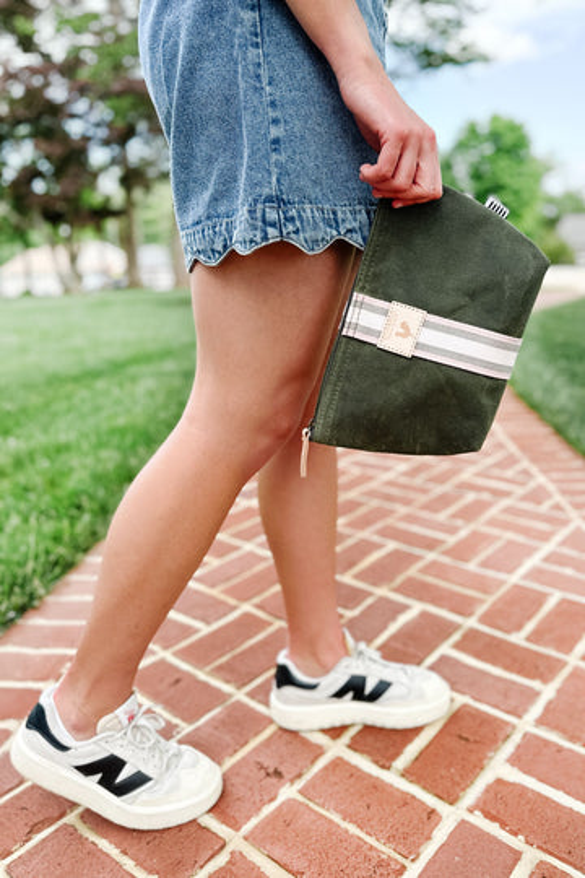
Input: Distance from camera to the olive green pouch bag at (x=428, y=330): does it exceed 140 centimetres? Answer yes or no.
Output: no
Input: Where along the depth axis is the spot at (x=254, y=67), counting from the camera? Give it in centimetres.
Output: 104.2 centimetres
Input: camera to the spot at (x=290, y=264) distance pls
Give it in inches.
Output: 43.2 inches
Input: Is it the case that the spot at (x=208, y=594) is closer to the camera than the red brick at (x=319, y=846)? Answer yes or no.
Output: no
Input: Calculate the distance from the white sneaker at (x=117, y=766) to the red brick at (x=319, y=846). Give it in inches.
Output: 9.5 inches
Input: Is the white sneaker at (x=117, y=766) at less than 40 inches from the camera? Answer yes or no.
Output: no
